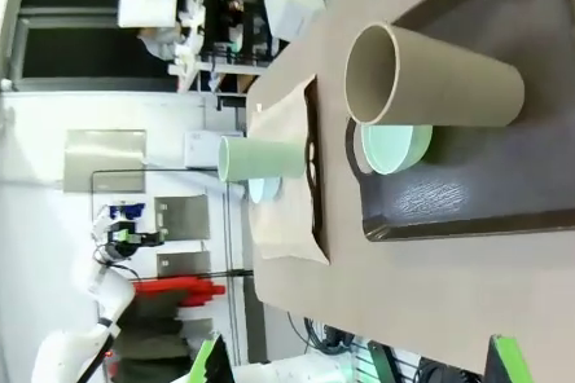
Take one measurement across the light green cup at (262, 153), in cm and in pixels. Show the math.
Physical size ≈ 7.1 cm
Endpoints: (262, 140), (262, 177)
Size in the image = 177 − 140 = 37 px
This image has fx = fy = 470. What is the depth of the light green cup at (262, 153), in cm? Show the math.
Depth = focal length × physical size / size in the image = 470 × 7.1 / 37 = 90.2 cm
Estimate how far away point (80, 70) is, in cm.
365.9
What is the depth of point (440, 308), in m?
0.56
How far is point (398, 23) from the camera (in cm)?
57.5
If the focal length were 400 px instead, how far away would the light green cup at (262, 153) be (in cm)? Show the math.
Depth = focal length × physical size / size in the image = 400 × 7.1 / 37 = 76.8 cm
